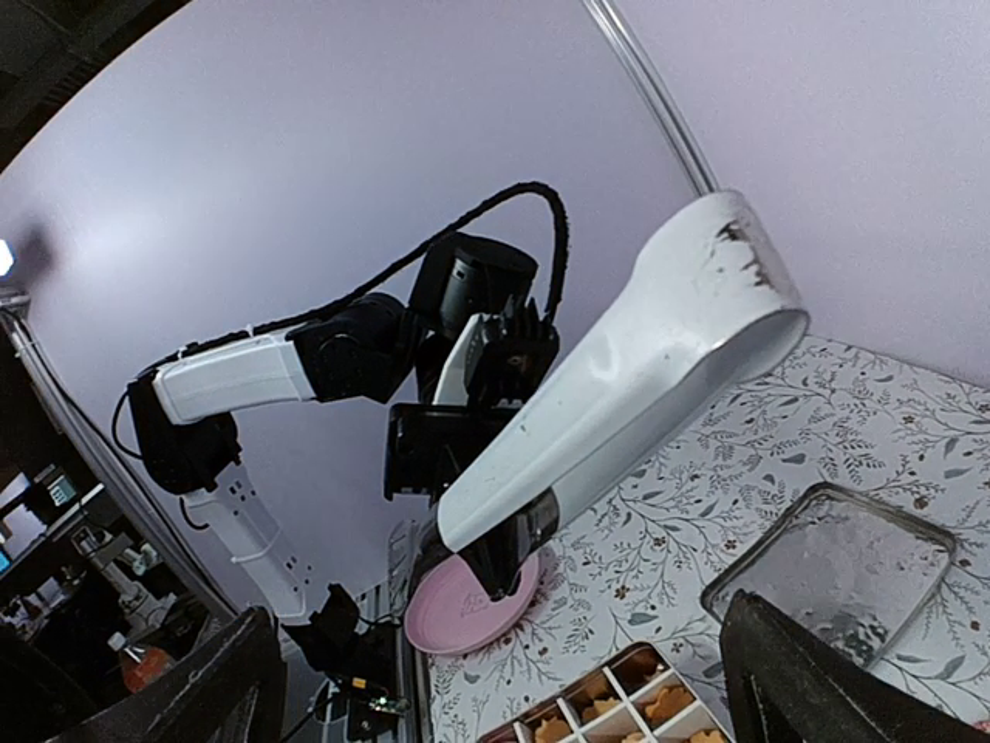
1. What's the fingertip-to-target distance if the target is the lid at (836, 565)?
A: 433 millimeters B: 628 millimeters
A: 433 millimeters
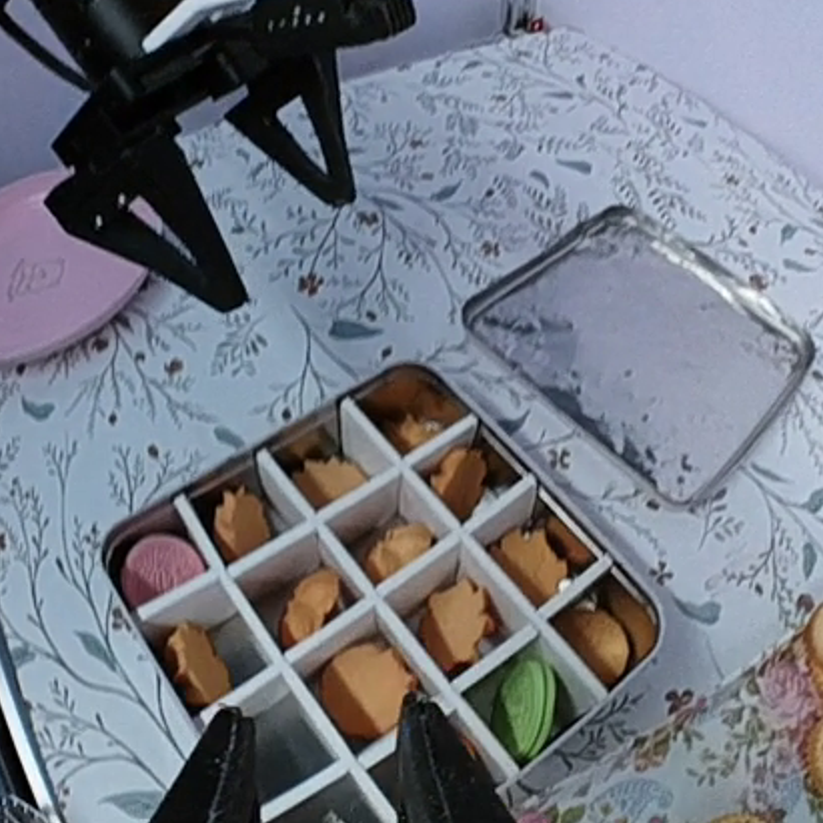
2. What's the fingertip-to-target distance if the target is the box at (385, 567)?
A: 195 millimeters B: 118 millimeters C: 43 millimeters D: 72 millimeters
A: 195 millimeters
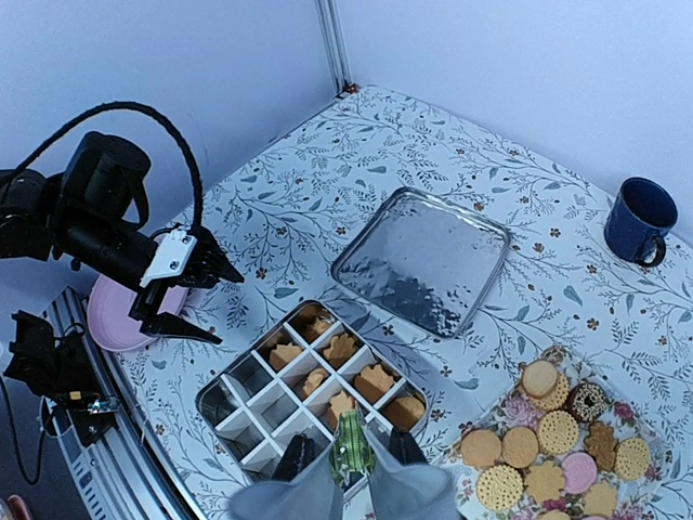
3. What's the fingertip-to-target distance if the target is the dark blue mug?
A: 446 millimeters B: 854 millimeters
A: 446 millimeters
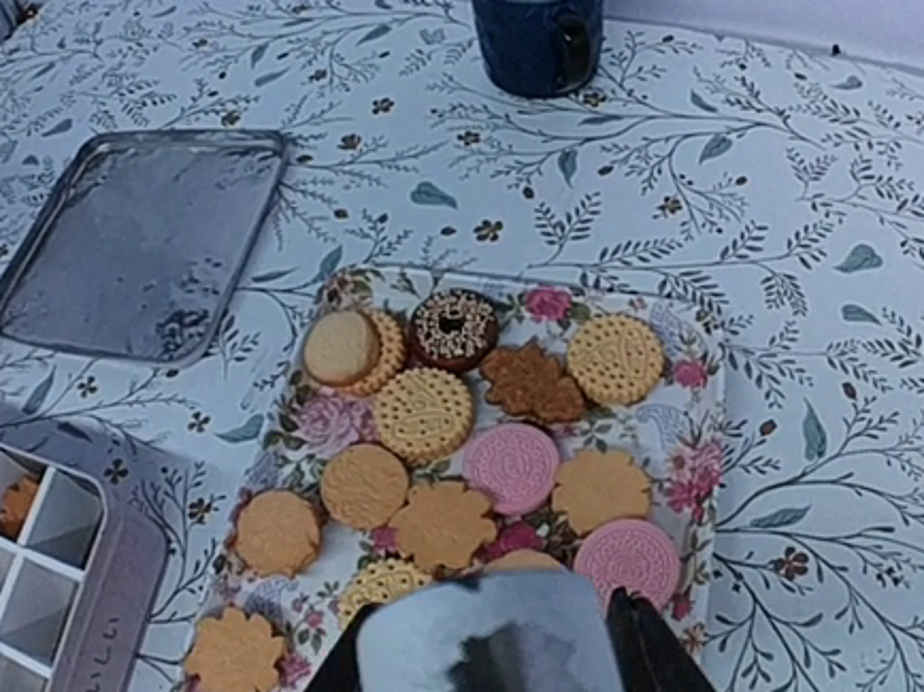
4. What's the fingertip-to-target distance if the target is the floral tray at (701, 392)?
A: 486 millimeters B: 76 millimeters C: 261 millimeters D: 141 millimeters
C: 261 millimeters
